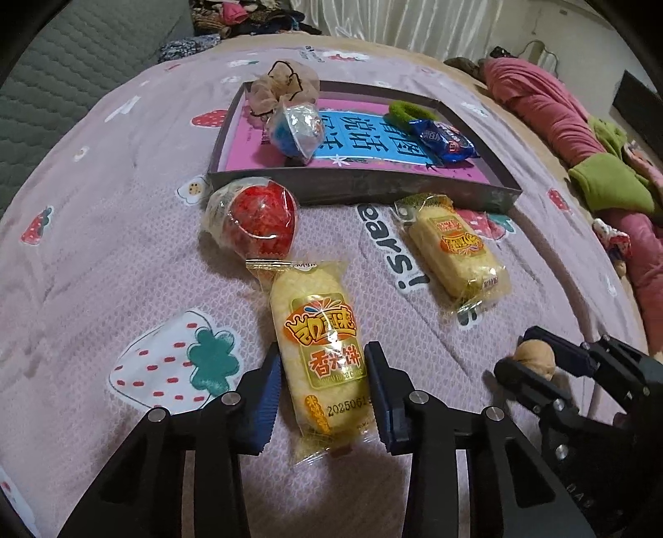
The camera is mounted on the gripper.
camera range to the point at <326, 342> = 0.106 metres.
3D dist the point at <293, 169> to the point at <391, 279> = 0.099 metres.
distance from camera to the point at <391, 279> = 0.160 metres.
